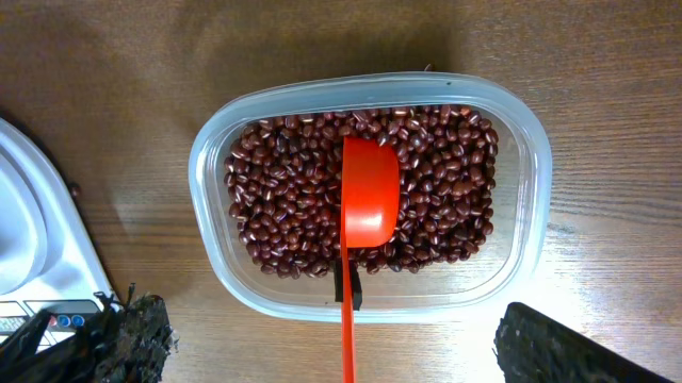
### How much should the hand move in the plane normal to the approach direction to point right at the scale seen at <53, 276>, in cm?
The gripper should go 22.2 cm left and 10.0 cm down.

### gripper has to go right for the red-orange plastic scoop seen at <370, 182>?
yes

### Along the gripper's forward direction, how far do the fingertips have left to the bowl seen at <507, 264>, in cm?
Looks like 6.4 cm.

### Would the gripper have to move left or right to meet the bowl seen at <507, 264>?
Right, judging by the image.

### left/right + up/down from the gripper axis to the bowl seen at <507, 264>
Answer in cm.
The in-plane displacement from the gripper axis to the bowl seen at <507, 264> amounts to 8.1 cm right and 3.0 cm down.

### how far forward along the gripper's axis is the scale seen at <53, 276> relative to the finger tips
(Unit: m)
0.141 m forward.

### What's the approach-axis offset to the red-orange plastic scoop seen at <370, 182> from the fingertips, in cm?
8.0 cm along the approach axis.

